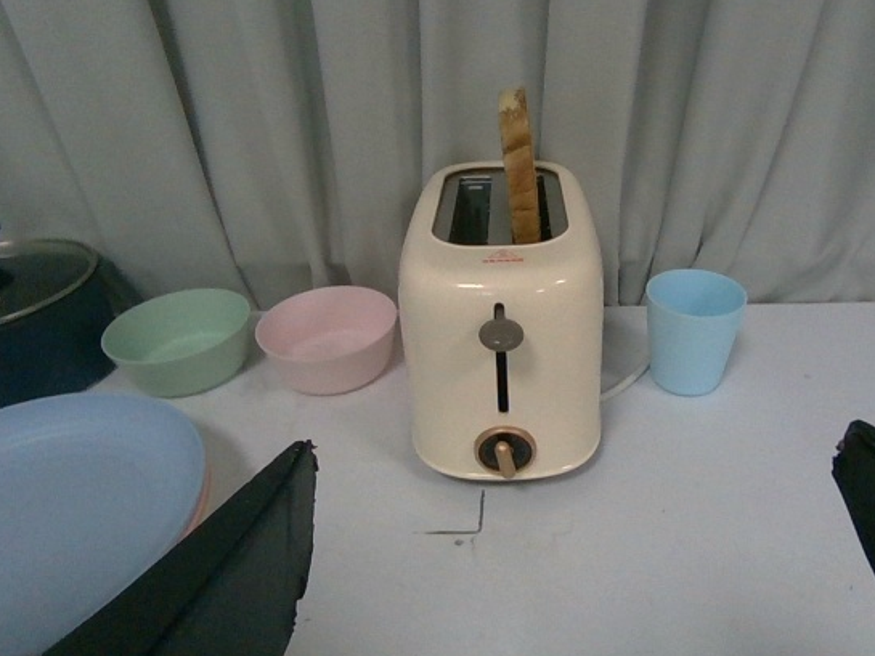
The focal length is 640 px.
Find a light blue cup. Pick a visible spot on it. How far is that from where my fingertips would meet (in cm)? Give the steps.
Where the fingertips would meet: pixel (548, 444), depth: about 10.0 cm
Light blue cup: pixel (695, 329), depth: about 47.6 cm
Forward = object depth - fingertip depth = 47.6 - 10.0 = 37.6 cm
Right of the fingertips: about 13.9 cm
Down from the fingertips: about -0.1 cm
Total distance = sqrt(forward^2 + right^2 + down^2) = sqrt(37.6^2 + 13.9^2 + (-0.1)^2) = 40.1 cm
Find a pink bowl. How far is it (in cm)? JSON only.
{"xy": [328, 337], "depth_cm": 59.9}
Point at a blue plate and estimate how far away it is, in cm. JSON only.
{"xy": [92, 477], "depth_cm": 44.7}
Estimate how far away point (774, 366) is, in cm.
55.1
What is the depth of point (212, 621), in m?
0.07
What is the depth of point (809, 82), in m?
0.50
